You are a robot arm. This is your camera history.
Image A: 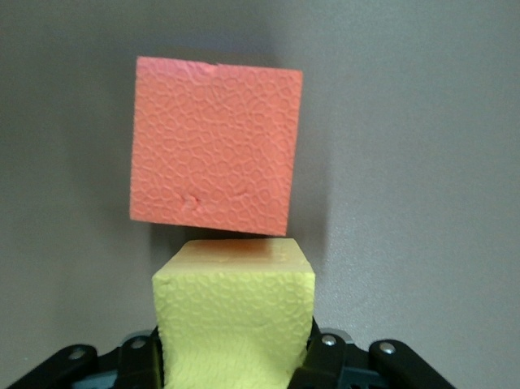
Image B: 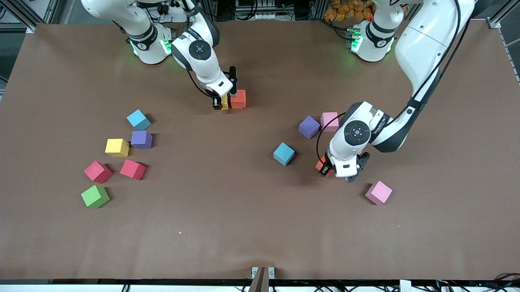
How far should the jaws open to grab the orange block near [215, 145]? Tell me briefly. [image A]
The orange block near [215, 145] has a width of 5.7 cm.
